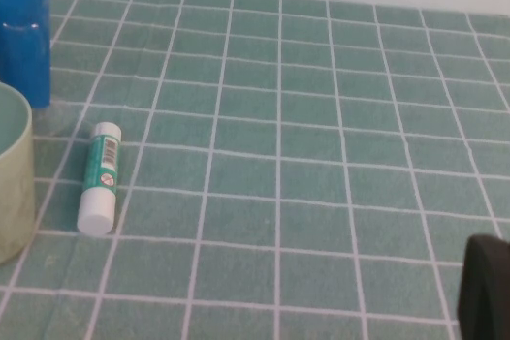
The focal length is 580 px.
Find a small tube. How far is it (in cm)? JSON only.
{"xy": [96, 211], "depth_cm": 33.0}
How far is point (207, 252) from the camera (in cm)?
33.9
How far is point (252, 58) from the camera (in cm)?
50.0
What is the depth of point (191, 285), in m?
0.322
